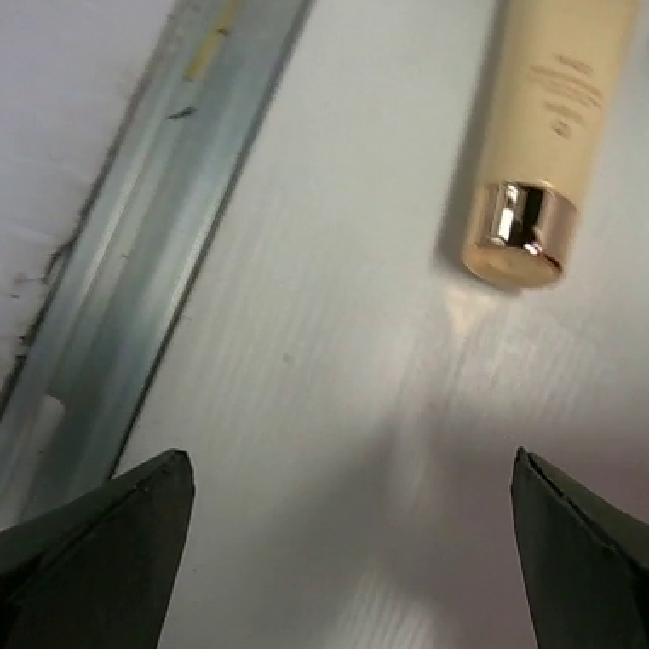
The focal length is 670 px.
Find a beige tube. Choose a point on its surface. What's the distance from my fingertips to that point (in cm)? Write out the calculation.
Where the fingertips would meet: pixel (350, 467), depth: about 14.9 cm
Beige tube: pixel (569, 24), depth: about 21.1 cm
Ahead = object depth - fingertip depth = 21.1 - 14.9 = 6.2 cm
Right of the fingertips: about 6.7 cm
Down from the fingertips: about -13.4 cm
Distance = sqrt(ahead^2 + right^2 + down^2) = sqrt(6.2^2 + 6.7^2 + (-13.4)^2) = 16.2 cm
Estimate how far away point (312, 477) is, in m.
0.22
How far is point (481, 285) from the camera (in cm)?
22.8
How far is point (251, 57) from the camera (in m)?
0.22
